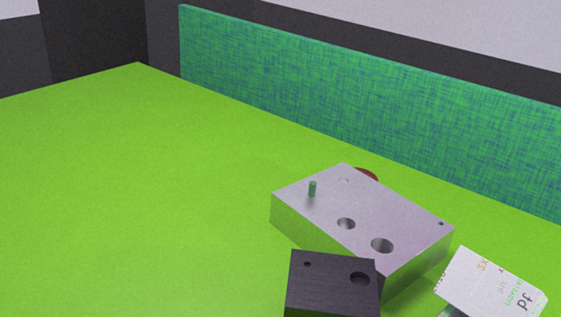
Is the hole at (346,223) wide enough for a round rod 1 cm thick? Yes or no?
yes
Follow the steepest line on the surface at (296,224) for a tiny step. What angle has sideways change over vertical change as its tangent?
approx. 0°
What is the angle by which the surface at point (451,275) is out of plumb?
approx. 39°
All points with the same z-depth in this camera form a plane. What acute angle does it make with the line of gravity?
approx. 31°
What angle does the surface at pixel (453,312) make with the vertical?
approx. 90°
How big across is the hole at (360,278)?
approx. 2 cm
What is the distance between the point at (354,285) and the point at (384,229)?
approx. 12 cm
